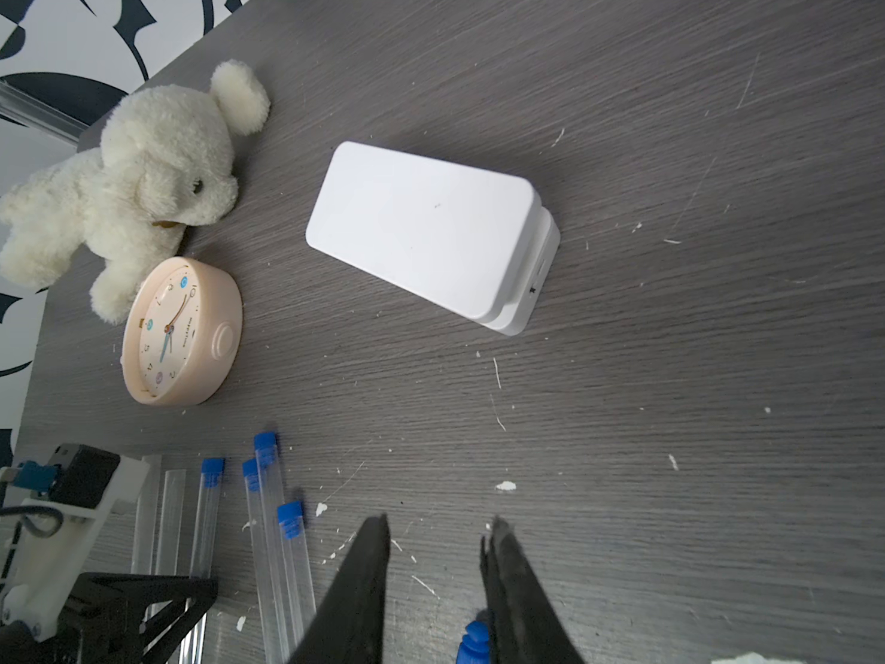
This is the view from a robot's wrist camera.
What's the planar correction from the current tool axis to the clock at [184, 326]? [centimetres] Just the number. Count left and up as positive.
(23.0, -7.9)

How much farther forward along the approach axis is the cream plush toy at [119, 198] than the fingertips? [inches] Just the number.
9.9

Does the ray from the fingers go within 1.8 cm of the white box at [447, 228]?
Nope

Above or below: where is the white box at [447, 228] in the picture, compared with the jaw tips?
Above

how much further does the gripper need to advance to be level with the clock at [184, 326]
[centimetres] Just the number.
23.8

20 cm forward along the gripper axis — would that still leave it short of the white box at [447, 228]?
Nope

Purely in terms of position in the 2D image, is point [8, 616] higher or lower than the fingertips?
Lower

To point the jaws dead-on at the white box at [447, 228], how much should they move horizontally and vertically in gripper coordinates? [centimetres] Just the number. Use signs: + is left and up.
(0.3, 3.1)

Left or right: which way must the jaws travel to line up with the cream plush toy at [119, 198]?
left

